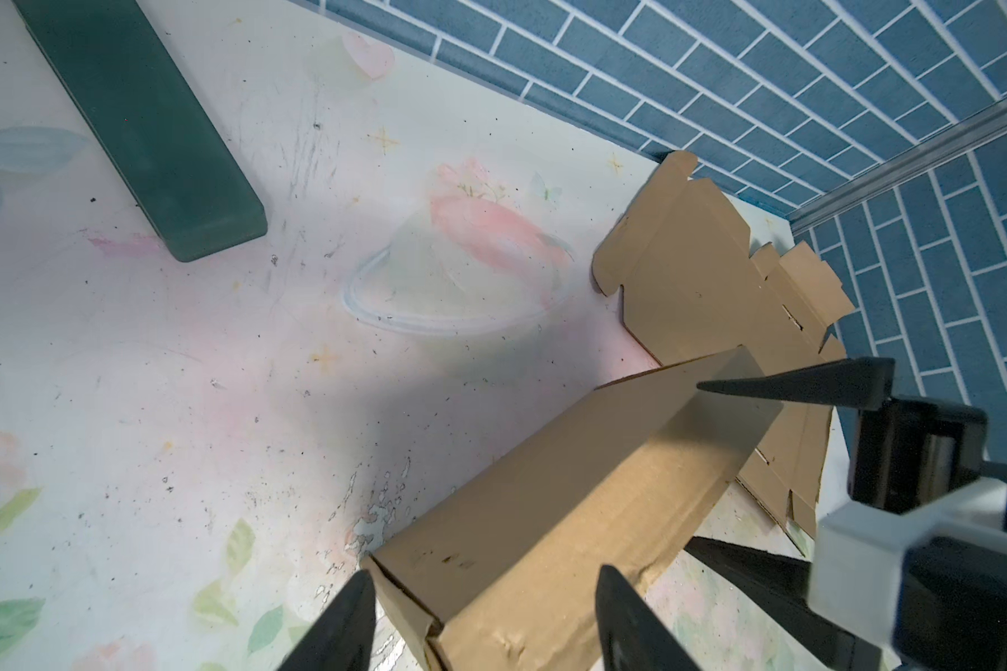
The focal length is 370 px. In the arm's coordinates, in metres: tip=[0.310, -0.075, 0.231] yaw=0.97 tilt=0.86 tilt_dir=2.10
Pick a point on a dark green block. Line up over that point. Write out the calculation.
Dark green block: pixel (95, 38)
Going straight down, the gripper lands at: (347, 522)
Offset right in the image ≈ -0.198 m
Offset up in the image ≈ 0.306 m
Image right, in the arm's axes = (cos(yaw), sin(yaw)) = (cos(0.97), sin(0.97)) = (0.565, 0.825)
Image up, in the arm's axes = (-sin(yaw), cos(yaw)) = (-0.825, 0.565)
Move = offset right * image right + offset up * image up = -0.198 * (0.565, 0.825) + 0.306 * (-0.825, 0.565) = (-0.364, 0.010) m
New position = tip + move = (0.310, -0.075) + (-0.364, 0.010) = (-0.054, -0.065) m
Length of the move = sqrt((-0.364)^2 + 0.010^2) = 0.364 m
Lined up before the move (within 0.02 m)? 0.364 >= 0.02, so no
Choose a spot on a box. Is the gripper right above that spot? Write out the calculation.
Box: pixel (610, 485)
Going straight down, the gripper lands at: (347, 522)
Offset right in the image ≈ 0.103 m
Offset up in the image ≈ 0.022 m
Image right, in the arm's axes = (cos(yaw), sin(yaw)) = (cos(0.97), sin(0.97)) = (0.565, 0.825)
Image up, in the arm's axes = (-sin(yaw), cos(yaw)) = (-0.825, 0.565)
Move = offset right * image right + offset up * image up = 0.103 * (0.565, 0.825) + 0.022 * (-0.825, 0.565) = (0.040, 0.097) m
New position = tip + move = (0.310, -0.075) + (0.040, 0.097) = (0.350, 0.022) m
Length of the move = sqrt(0.040^2 + 0.097^2) = 0.105 m
Lined up (within 0.02 m)? 0.105 >= 0.02, so no
